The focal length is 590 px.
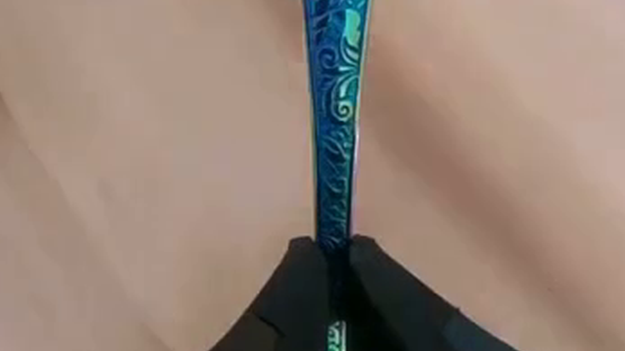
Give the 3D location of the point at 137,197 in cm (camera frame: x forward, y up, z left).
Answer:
(21.7, -0.8, 6.6)

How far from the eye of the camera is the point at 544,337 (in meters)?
0.222

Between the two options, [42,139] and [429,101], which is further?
[429,101]

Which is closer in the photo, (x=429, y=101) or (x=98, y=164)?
(x=98, y=164)

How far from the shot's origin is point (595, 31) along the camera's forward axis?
25.6cm

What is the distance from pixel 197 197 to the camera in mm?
220

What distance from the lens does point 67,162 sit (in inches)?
8.55

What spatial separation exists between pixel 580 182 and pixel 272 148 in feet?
0.407

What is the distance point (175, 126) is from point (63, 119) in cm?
4.3

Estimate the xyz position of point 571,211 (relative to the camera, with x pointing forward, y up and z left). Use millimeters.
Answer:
(235, -14, -102)

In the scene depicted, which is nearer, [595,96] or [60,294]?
[60,294]

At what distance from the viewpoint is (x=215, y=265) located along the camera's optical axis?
21.5 cm

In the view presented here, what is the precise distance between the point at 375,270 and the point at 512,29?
0.640 ft

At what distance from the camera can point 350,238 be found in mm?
103

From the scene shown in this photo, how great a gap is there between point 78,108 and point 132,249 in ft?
0.195

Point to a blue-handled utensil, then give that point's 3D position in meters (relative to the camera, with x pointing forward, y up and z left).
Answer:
[339,31], at (0.086, 0.021, -0.004)

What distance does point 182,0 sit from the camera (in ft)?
0.781

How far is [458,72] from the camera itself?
24.4 cm
